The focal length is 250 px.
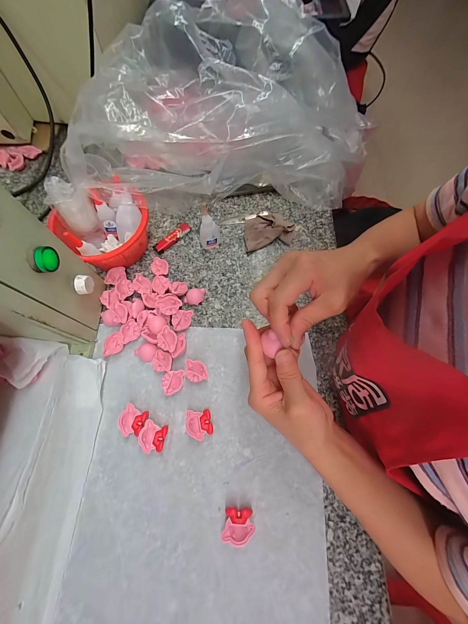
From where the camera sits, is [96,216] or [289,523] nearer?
[289,523]

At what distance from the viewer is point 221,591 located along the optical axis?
275 millimetres

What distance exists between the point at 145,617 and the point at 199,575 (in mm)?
67

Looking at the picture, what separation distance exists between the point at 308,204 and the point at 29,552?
632 mm

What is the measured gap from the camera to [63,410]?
1.080ft

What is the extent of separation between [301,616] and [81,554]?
255mm

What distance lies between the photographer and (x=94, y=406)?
0.34 meters

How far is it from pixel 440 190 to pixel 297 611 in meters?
0.50

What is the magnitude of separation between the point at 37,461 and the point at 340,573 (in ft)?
1.25

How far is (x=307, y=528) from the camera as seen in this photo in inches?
11.57

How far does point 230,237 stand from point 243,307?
139 mm

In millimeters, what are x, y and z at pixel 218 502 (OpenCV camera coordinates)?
(-19, 234, 306)

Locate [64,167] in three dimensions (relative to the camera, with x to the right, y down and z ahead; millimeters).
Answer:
(-222, -189, 326)

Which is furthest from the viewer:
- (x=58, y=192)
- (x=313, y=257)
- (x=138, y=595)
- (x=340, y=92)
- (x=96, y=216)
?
(x=340, y=92)

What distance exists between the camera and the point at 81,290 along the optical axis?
326 millimetres

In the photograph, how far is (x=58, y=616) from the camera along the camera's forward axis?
0.27 metres

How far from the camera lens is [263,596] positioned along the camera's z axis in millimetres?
271

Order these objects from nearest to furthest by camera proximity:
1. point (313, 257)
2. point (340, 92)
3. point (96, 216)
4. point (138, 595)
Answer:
point (313, 257) → point (138, 595) → point (96, 216) → point (340, 92)

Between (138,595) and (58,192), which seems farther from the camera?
(58,192)

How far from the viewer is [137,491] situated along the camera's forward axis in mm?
314

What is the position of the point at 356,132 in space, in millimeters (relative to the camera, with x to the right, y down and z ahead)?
(264, -388, 538)

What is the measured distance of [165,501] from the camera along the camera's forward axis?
308 mm
